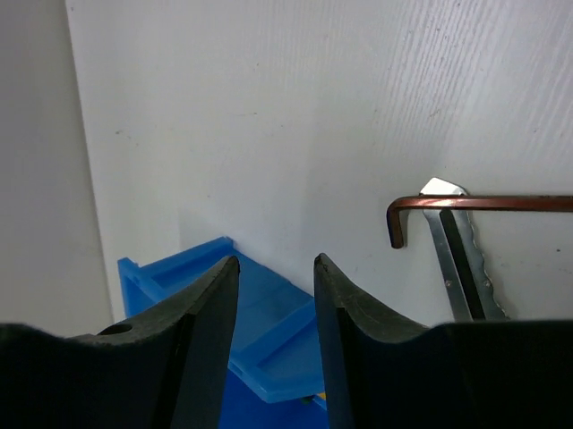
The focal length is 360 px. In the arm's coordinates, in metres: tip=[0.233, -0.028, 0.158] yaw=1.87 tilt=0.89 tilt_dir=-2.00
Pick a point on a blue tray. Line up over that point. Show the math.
Blue tray: pixel (275, 350)
Spot straight below the gripper: (406, 200)
Gap right in the picture ~ -0.059 m
Gap up in the picture ~ -0.113 m
Picture right, in the arm's axes = (cos(yaw), sin(yaw)) = (cos(1.87), sin(1.87)) = (-0.295, 0.956)
Picture up, in the arm's axes = (-sin(yaw), cos(yaw)) = (-0.956, -0.295)
Move = gap right * picture right + gap up * picture up = -0.059 * (-0.295, 0.956) + (-0.113) * (-0.956, -0.295) = (0.125, -0.023) m
Goal = tip + move = (0.233, -0.028) + (0.125, -0.023) = (0.358, -0.051) m
Distance to move = sqrt(0.125**2 + (-0.023)**2) = 0.127 m
Lined up before moving (within 0.02 m)? 0.127 >= 0.02, so no
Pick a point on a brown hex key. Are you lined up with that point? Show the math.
Brown hex key: pixel (492, 203)
Spot straight below the gripper: (406, 200)
Gap right in the picture ~ 0.050 m
Gap up in the picture ~ 0.006 m
Picture right, in the arm's axes = (cos(yaw), sin(yaw)) = (cos(1.87), sin(1.87)) = (-0.295, 0.956)
Picture up, in the arm's axes = (-sin(yaw), cos(yaw)) = (-0.956, -0.295)
Move = gap right * picture right + gap up * picture up = 0.050 * (-0.295, 0.956) + 0.006 * (-0.956, -0.295) = (-0.020, 0.046) m
Goal = tip + move = (0.233, -0.028) + (-0.020, 0.046) = (0.213, 0.018) m
Distance to move = sqrt((-0.020)**2 + 0.046**2) = 0.050 m
Lined up (within 0.02 m)? 0.050 >= 0.02, so no
